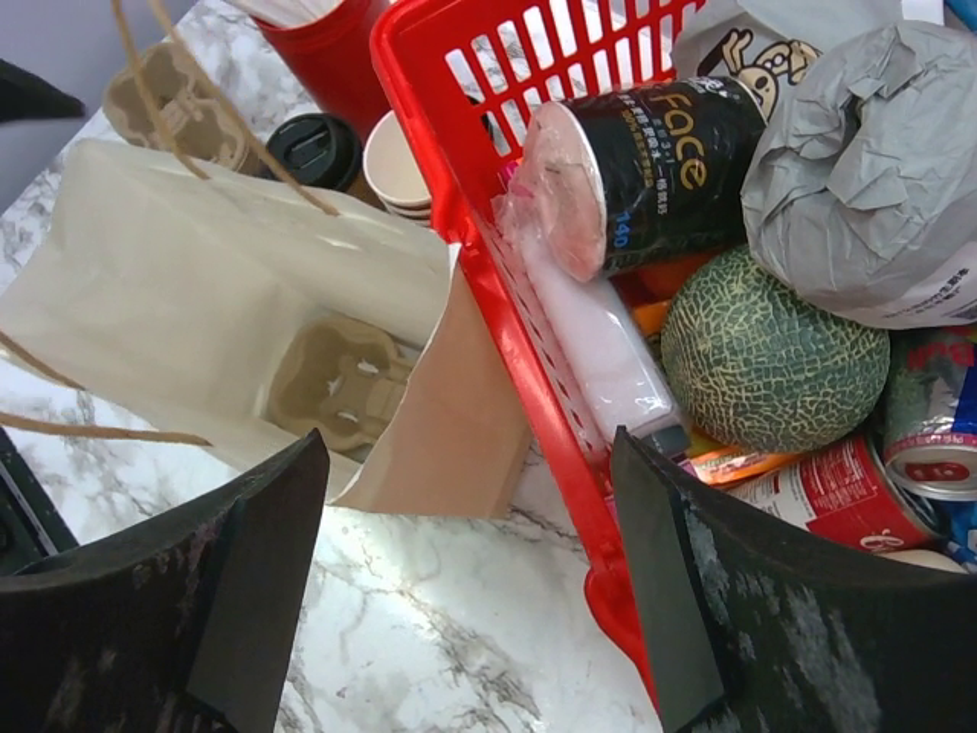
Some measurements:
Camera view: the black lid seen at <316, 145> left or right of the gripper? left
Is the red basket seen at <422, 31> rightward of where the gripper currently is? no
remaining gripper advance to the black lid seen at <316, 145>? No need to be exact. 36 centimeters
